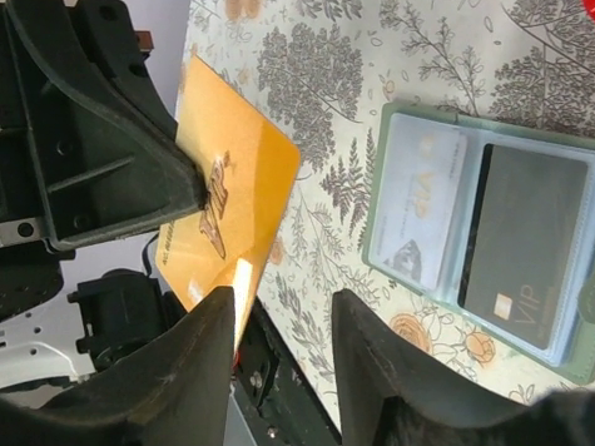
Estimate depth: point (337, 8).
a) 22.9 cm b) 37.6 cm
b
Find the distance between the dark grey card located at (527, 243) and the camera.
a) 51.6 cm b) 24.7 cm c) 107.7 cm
b
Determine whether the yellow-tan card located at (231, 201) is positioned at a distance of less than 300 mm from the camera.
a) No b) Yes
b
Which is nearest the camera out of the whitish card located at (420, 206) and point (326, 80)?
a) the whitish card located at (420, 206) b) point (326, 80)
a
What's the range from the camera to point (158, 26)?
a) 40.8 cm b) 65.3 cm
b
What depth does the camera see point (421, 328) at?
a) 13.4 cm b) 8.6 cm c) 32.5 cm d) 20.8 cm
c
